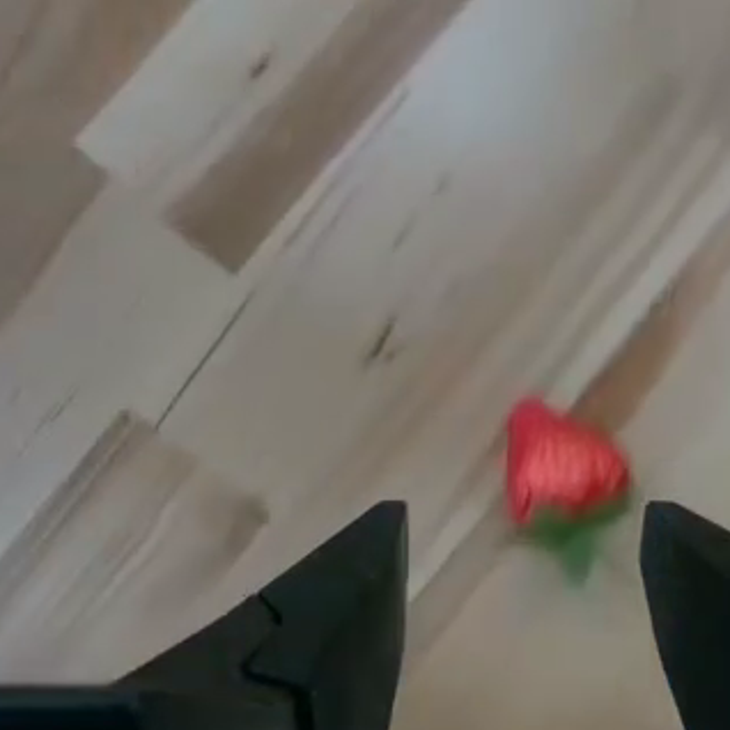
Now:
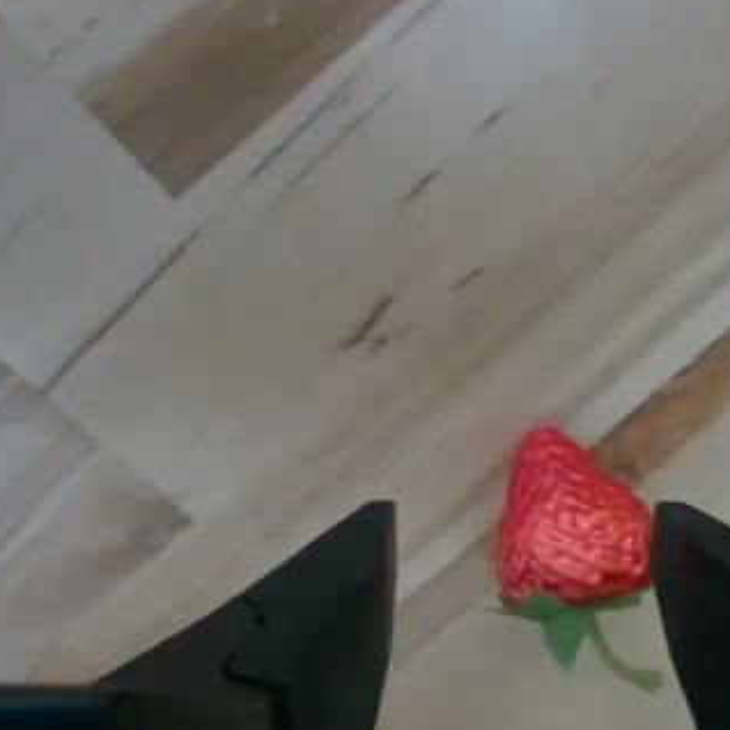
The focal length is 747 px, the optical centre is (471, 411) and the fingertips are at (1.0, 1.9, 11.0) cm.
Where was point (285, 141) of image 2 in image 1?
[305, 219]
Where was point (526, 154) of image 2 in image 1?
[474, 200]
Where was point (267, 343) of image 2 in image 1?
[310, 367]
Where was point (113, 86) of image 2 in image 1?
[185, 209]
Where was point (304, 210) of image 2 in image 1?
[323, 266]
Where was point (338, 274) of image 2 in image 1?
[354, 307]
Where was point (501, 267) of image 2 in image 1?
[471, 284]
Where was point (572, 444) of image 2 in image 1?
[553, 409]
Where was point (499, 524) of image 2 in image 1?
[503, 475]
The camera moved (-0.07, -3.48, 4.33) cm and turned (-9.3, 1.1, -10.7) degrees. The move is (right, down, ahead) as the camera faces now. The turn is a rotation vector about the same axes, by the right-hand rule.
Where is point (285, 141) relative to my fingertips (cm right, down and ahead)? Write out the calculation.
Match in image 1: (305, 219)
Lens distortion: small
Without the rotation = (305, 219) rotated by (9.3, -1.1, 10.7) degrees = (332, 51)
Shift in y = 51 − 141 = -90 px
Pixels from centre = 51 − 411 = -360 px
Depth = (focal length × move down − pixels from centre × move ahead) / shift = (747 × (-3.48) − (-360) × 4.33) / (-90) = (-2599.56 − (-1558.8)) / (-90) = -1040.76 / (-90) = 11.6 cm
Right of the camera = (x − centre x) × depth / focal length = (285 − 471) × 11.6 / 747 = -2.9 cm
Down from the camera = (y − centre y) × depth / focal length = (141 − 411) × 11.6 / 747 = -4.2 cm
Offset = (right, down, depth) − fingertips = (-2.9, -4.2, 11.6) − (1.0, 1.9, 11.0) = (-3.9, -6.1, 0.6) cm
If I closed now, would that point be between the fingertips? no
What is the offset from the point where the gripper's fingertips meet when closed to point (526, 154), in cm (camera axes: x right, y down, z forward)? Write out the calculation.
Match in image 1: (474, 200)
Lens distortion: small
Without the rotation = (474, 200) rotated by (9.3, -1.1, 10.7) degrees = (513, 66)
Shift in y = 66 − 154 = -88 px
Pixels from centre = 66 − 411 = -345 px
Depth = (focal length × move down − pixels from centre × move ahead) / shift = (747 × (-3.48) − (-345) × 4.33) / (-88) = (-2599.56 − (-1493.85)) / (-88) = -1105.71 / (-88) = 12.6 cm
Right of the camera = (x − centre x) × depth / focal length = (526 − 471) × 12.6 / 747 = 0.9 cm
Down from the camera = (y − centre y) × depth / focal length = (154 − 411) × 12.6 / 747 = -4.3 cm
Offset = (right, down, depth) − fingertips = (0.9, -4.3, 12.6) − (1.0, 1.9, 11.0) = (-0.1, -6.2, 1.6) cm
If I closed now, would that point be between the fingertips? no
